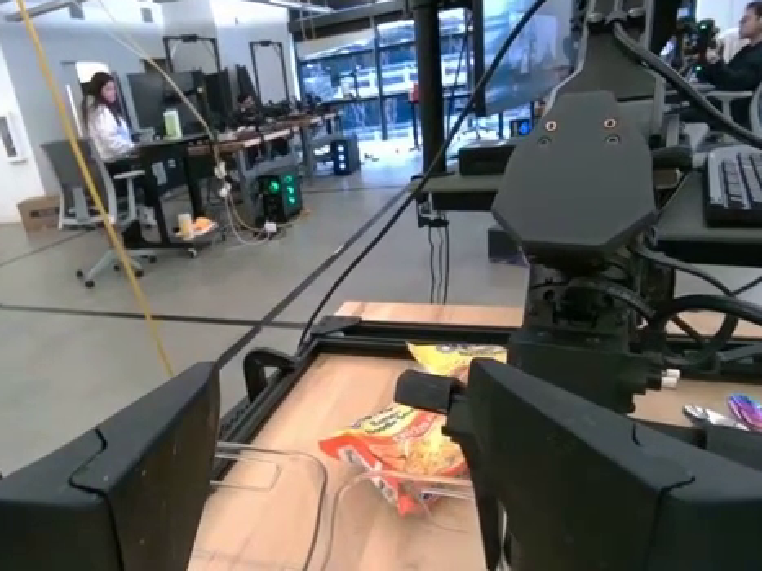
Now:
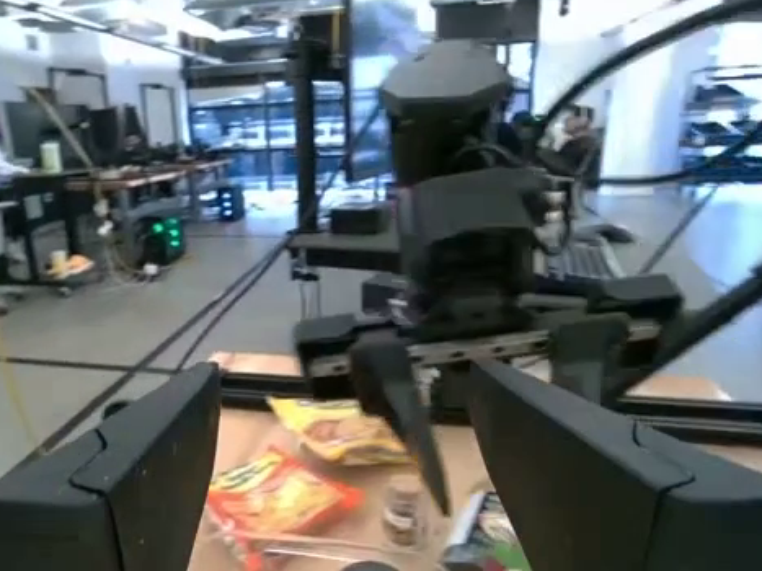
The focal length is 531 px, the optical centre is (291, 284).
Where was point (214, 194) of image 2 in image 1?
[328, 148]
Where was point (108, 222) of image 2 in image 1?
[227, 184]
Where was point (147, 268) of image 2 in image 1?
[267, 226]
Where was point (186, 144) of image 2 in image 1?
[297, 99]
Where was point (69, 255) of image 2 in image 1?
[194, 217]
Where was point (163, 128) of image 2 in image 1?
[275, 85]
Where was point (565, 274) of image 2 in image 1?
[751, 202]
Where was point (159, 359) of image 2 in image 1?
[283, 314]
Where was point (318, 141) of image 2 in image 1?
[442, 80]
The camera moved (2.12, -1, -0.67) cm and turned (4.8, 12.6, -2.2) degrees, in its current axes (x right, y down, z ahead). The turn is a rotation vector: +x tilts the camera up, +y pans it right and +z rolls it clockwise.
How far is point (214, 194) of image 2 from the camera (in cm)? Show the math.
In image 1: (328, 148)
Lens distortion: small
Corrected for the turn = (328, 148) rotated by (-4.8, -12.6, 2.2) degrees = (215, 193)
Shift in x = 215 - 214 = 1 px, too small to triangulate
Depth ≈ 571.8 cm
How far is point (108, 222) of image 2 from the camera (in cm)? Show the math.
In image 1: (227, 184)
Lens distortion: small
Corrected for the turn = (227, 184) rotated by (-4.8, -12.6, 2.2) degrees = (108, 221)
Shift in y = 221 - 222 = -1 px, too small to triangulate
Depth ≈ 452.6 cm
